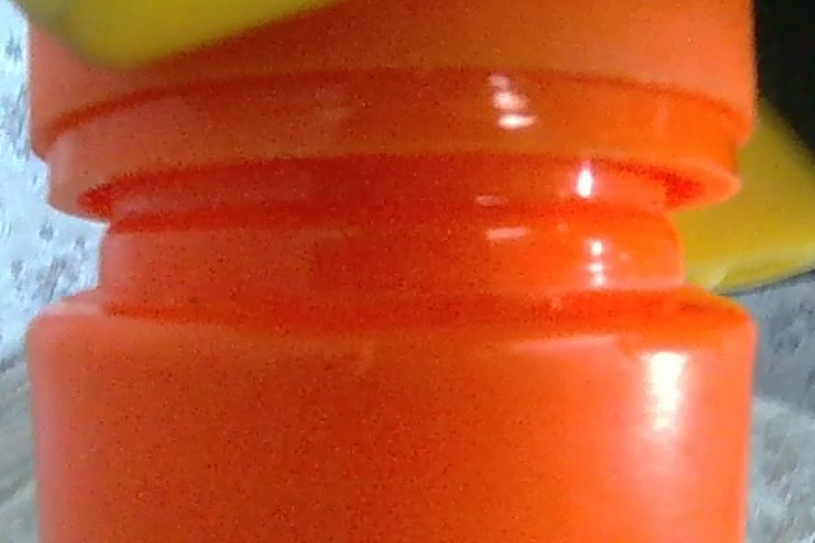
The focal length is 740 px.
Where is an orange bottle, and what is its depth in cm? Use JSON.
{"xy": [392, 396], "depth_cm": 4.4}
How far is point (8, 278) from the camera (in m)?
0.54
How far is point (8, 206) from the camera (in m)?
0.52
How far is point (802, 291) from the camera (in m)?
0.59
